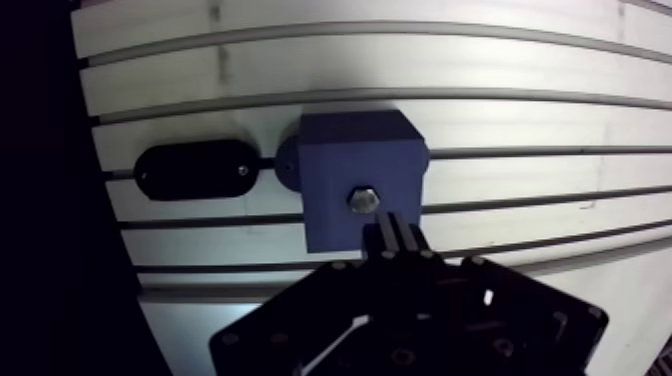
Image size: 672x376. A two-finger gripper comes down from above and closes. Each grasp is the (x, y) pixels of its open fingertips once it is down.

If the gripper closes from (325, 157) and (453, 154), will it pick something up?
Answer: No

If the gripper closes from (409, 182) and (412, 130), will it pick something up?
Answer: No

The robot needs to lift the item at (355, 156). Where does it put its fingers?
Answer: [[381, 213], [401, 91]]

